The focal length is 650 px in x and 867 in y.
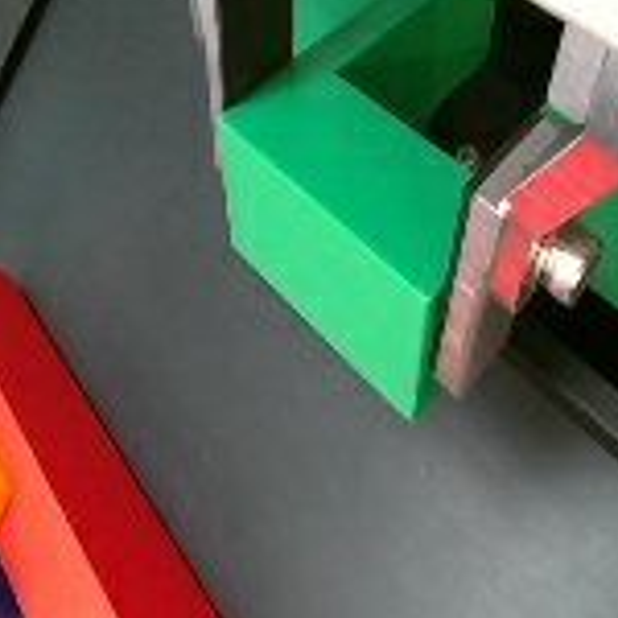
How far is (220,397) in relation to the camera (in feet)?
0.87

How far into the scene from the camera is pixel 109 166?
336mm

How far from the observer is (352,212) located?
0.14 metres

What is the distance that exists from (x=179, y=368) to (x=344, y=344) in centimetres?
13.6

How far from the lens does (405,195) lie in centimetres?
14.7

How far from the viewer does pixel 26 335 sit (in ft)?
1.01

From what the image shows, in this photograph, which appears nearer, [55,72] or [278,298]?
[278,298]

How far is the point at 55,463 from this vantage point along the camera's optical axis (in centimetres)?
23.9

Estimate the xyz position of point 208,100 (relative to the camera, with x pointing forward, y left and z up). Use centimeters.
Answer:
(30.8, 4.7, 7.3)

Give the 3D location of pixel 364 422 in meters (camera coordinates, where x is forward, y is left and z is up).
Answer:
(0.228, -0.020, -0.030)

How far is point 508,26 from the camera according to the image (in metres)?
0.22

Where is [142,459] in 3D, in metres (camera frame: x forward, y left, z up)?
(0.278, 0.073, -0.049)

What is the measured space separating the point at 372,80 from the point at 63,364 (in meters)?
0.20

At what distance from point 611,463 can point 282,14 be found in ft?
0.43

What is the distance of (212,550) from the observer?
24.9cm

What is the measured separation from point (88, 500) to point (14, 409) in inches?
1.65

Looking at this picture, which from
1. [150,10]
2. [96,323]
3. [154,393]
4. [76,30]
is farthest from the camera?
[76,30]

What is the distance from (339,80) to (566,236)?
74mm

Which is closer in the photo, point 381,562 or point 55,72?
point 381,562

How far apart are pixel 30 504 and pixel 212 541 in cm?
6.8

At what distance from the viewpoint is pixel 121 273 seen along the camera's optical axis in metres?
0.31

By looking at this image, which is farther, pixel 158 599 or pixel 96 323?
pixel 96 323

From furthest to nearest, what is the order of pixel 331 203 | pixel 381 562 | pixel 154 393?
pixel 154 393
pixel 381 562
pixel 331 203
